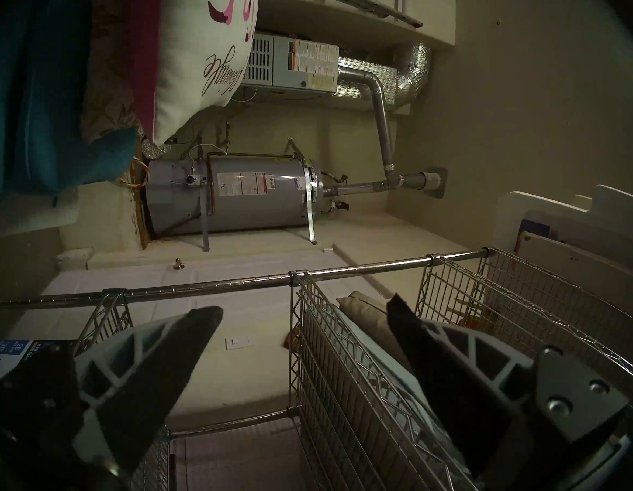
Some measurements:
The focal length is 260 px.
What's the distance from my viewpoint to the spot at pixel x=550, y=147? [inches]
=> about 58.3 inches
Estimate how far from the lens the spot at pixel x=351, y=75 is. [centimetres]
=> about 194.5 centimetres
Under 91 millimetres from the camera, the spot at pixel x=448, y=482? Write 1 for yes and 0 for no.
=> 0
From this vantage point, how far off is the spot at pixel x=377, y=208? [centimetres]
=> about 317.2 centimetres
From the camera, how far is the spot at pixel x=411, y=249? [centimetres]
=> about 213.8 centimetres
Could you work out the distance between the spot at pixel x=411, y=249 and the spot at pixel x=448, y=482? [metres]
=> about 2.068 metres
